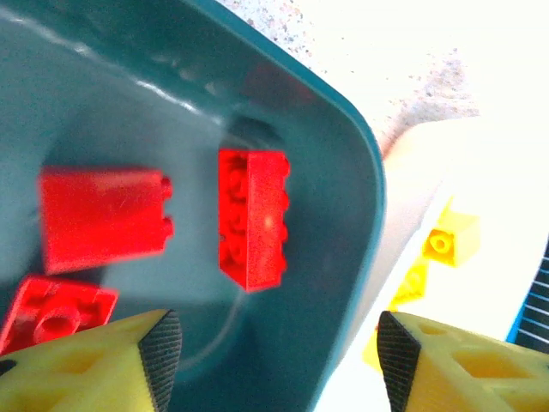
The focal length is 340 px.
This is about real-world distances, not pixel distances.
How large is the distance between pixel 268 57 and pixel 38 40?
87 millimetres

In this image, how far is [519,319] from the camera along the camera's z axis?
0.479 meters

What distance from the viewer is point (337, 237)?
15.7 centimetres

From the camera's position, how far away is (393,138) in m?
0.241

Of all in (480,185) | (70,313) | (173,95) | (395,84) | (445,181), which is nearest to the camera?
(70,313)

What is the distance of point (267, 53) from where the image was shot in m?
0.105

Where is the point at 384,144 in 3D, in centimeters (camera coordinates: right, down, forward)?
(7.8, -4.3, 23.7)

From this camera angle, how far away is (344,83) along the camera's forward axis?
0.681ft

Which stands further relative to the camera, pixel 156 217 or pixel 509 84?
pixel 509 84

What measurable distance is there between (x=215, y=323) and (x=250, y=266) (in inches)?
2.09

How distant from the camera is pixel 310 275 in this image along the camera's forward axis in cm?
16.4

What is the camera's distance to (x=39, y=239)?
0.435 ft

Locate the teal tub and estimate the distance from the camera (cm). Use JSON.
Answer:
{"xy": [343, 258], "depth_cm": 15.3}

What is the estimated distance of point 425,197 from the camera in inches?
6.97

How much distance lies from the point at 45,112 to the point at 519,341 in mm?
608

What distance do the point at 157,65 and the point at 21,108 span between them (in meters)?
0.053

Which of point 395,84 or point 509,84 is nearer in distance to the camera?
point 395,84

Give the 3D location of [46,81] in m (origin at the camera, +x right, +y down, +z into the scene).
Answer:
(-0.086, -0.047, 0.125)
